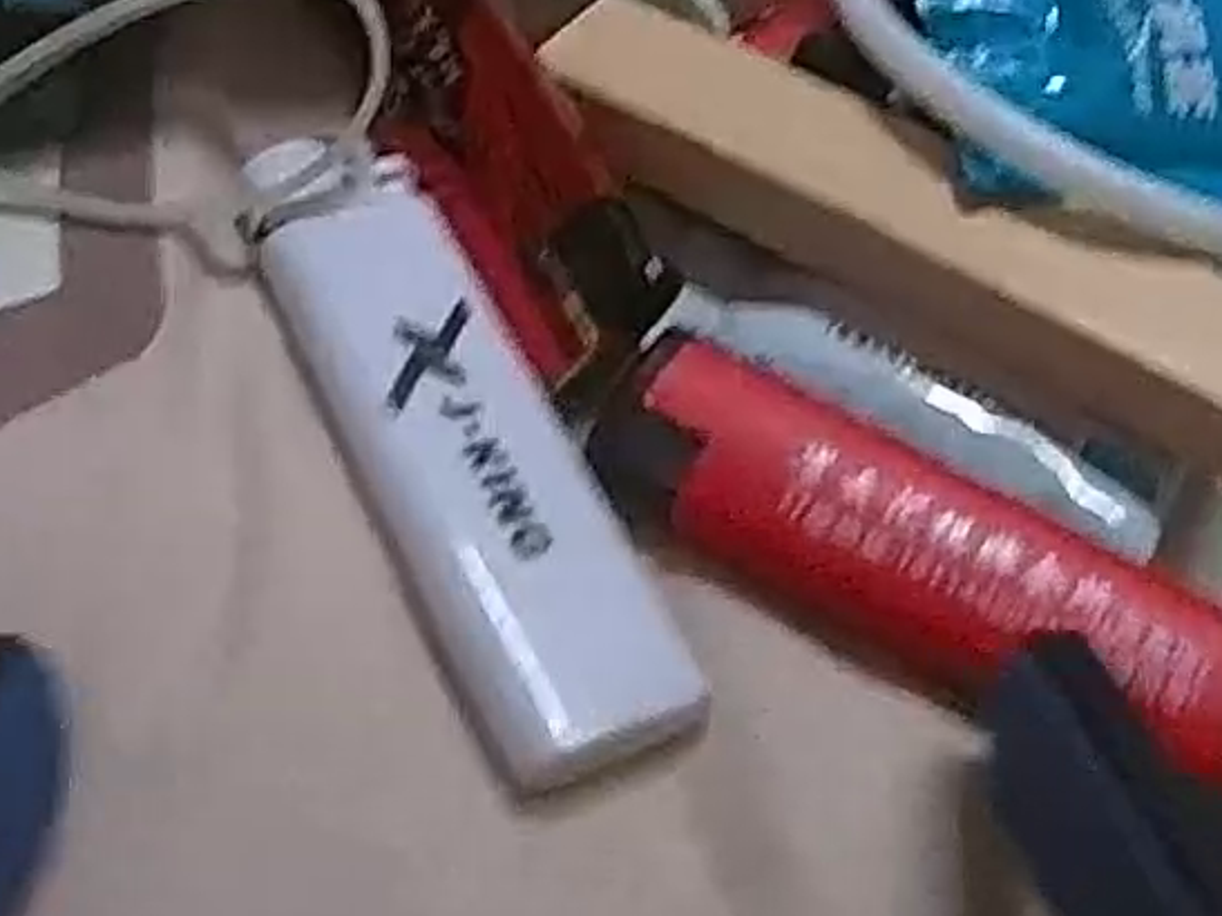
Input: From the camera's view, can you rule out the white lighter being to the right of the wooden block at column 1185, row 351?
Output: Yes
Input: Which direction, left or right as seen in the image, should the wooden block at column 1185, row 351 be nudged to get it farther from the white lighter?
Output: Right
